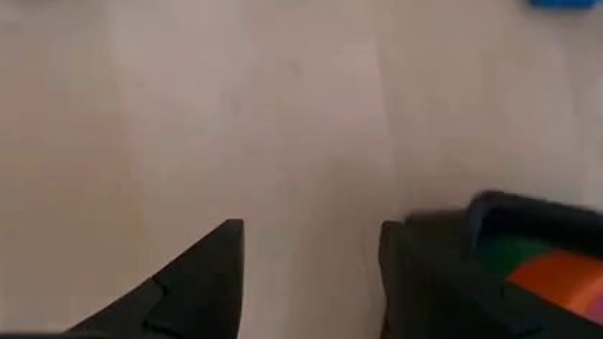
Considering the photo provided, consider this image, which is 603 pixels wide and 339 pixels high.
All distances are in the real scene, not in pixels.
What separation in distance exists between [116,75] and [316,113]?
0.224 feet

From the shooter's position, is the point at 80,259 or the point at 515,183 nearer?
the point at 80,259

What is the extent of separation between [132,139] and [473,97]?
133 mm

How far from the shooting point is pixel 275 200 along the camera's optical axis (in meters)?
0.163

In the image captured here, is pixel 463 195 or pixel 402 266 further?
pixel 463 195

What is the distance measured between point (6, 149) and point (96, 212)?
0.032m

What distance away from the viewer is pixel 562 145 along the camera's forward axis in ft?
0.687

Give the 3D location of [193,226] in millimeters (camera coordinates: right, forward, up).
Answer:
(-36, 153, -19)

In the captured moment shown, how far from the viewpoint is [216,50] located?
152 millimetres

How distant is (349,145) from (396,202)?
0.030 meters

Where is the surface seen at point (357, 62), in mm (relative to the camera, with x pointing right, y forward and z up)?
(20, 171, 39)

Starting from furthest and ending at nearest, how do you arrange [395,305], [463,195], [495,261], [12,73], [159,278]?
[463,195] → [495,261] → [12,73] → [395,305] → [159,278]

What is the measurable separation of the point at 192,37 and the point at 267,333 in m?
0.105

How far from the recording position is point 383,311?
0.182 meters

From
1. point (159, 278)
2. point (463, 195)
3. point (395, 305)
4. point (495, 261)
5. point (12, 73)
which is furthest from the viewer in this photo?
point (463, 195)

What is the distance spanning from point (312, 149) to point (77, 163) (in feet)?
0.255

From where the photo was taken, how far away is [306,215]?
167mm

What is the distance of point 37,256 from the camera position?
136 millimetres

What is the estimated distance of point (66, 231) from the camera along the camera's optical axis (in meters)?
0.139

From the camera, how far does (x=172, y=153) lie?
0.149 m

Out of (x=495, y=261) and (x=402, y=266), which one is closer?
(x=402, y=266)

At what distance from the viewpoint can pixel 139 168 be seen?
0.145 meters

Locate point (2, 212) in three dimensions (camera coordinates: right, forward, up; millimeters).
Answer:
(-89, 132, -13)
